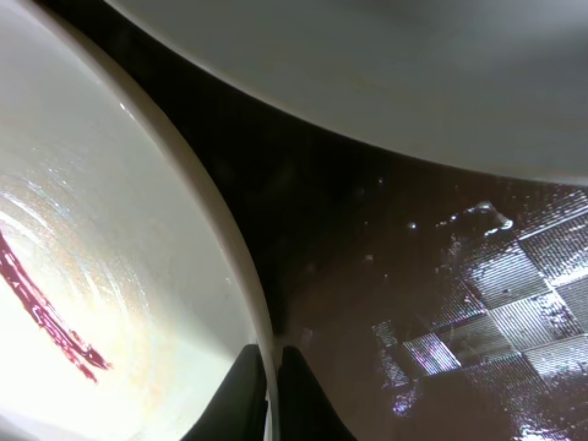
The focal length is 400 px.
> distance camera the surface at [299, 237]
84 millimeters
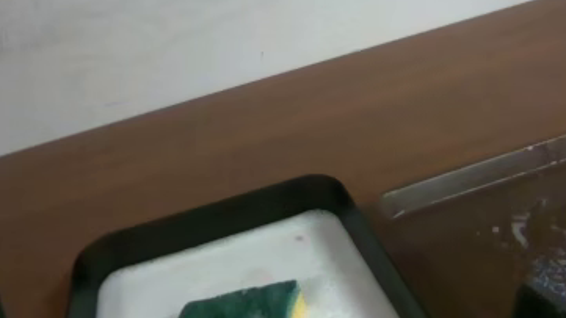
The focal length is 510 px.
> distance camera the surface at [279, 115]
553 millimeters
